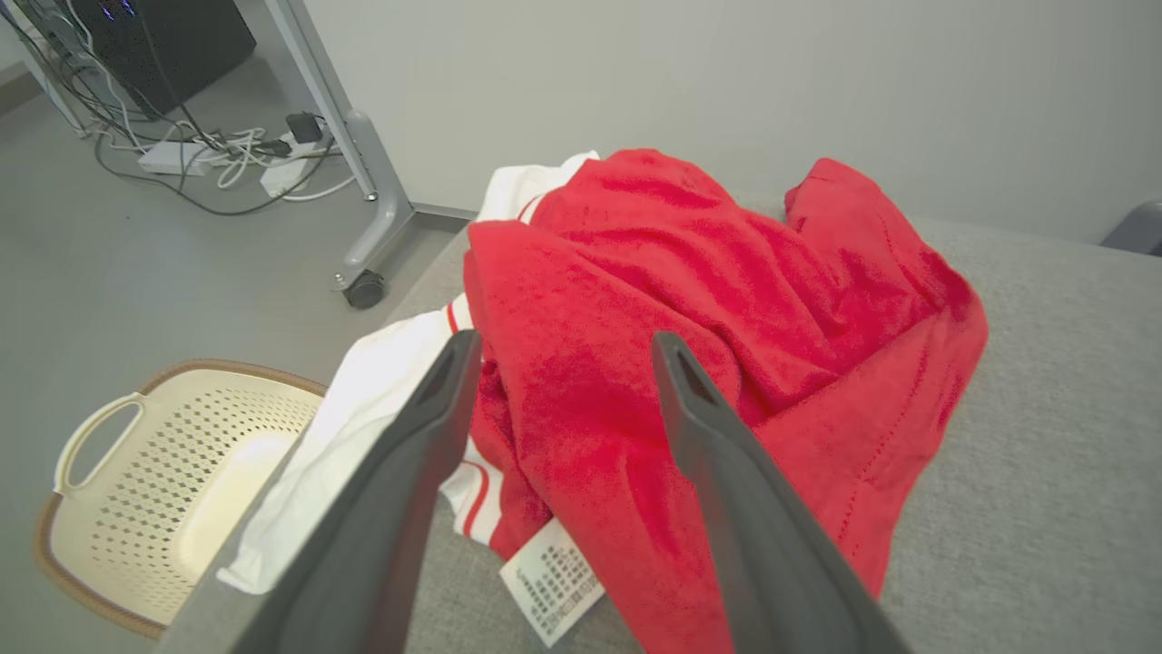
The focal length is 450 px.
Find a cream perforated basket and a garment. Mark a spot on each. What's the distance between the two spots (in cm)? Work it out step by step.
Cream perforated basket: pixel (109, 509), depth ≈ 45.0 cm
Garment: pixel (707, 291), depth ≈ 17.2 cm
Difference in the image plane ≈ 59.9 cm
Depth difference = 45.0 − 17.2 = 27.8 cm
Straight-line distance = √(difference in the image plane² + depth difference²) = √(59.9² + 27.8²) = 66.0 cm
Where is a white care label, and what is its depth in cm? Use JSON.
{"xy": [553, 580], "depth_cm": 13.7}
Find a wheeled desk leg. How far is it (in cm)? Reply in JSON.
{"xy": [367, 191], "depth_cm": 83.0}
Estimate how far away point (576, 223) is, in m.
0.197
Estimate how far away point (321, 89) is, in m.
0.665
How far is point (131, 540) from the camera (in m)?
0.462
